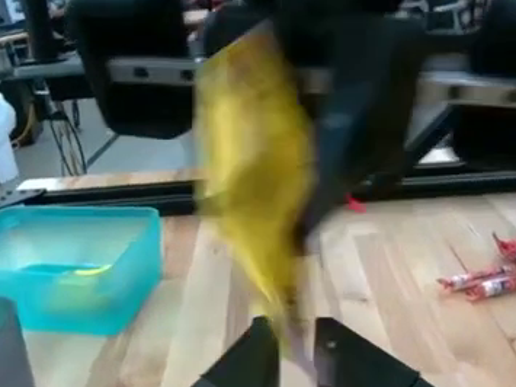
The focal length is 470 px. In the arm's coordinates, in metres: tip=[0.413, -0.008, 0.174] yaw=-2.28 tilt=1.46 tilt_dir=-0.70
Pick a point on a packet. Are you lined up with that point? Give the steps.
Packet: at (250, 179)
Spot straight below the gripper: below the image
Error right in the image: about -0.008 m
Error up in the image: about -0.003 m
Image right, in the arm's axes = (cos(yaw), sin(yaw)) = (cos(-2.28), sin(-2.28)) = (-0.651, -0.759)
Image up, in the arm's axes = (-sin(yaw), cos(yaw)) = (0.759, -0.651)
Move = error right * image right + error up * image up = -0.008 * (-0.651, -0.759) + (-0.003) * (0.759, -0.651) = (0.003, 0.008) m
Target = tip + move = (0.413, -0.008) + (0.003, 0.008) = (0.416, 0.000) m
Length of the move = sqrt(0.003^2 + 0.008^2) = 0.009 m
Lined up (within 0.02 m)? 0.009 < 0.02, so yes
